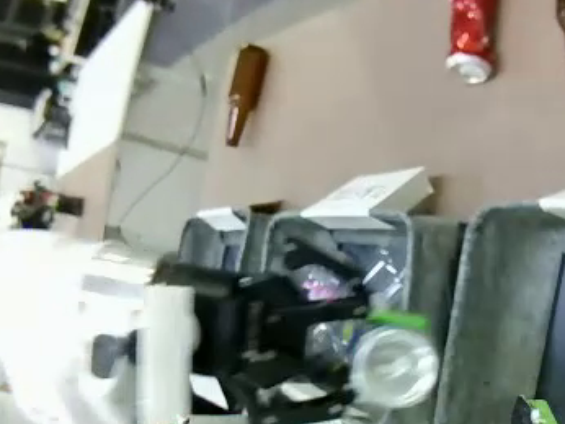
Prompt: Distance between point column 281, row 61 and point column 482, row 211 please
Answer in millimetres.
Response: Approximately 762 millimetres

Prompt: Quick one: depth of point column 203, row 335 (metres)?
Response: Approximately 0.334 metres

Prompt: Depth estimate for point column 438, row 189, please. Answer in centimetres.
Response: Approximately 68.1 centimetres

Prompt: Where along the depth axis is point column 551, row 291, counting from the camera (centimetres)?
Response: Approximately 49.8 centimetres

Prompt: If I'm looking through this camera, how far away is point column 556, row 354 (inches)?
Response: Approximately 18.9 inches

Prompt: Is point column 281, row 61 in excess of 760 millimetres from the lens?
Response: Yes

